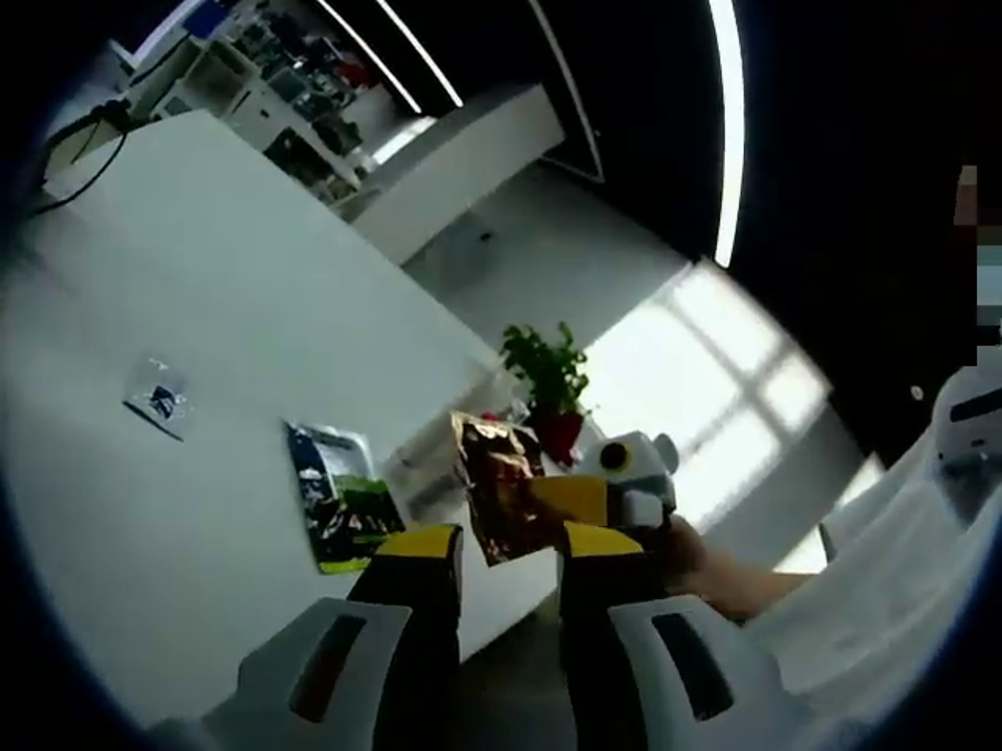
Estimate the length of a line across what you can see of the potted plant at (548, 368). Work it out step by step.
Physical size ≈ 45.7 cm
Endpoints: (532, 327), (577, 439)
Size in pixels = √((577 − 532)² + (439 − 327)²) = 121 px
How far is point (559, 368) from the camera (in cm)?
114.4
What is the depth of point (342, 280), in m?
0.632
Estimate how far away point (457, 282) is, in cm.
344.1
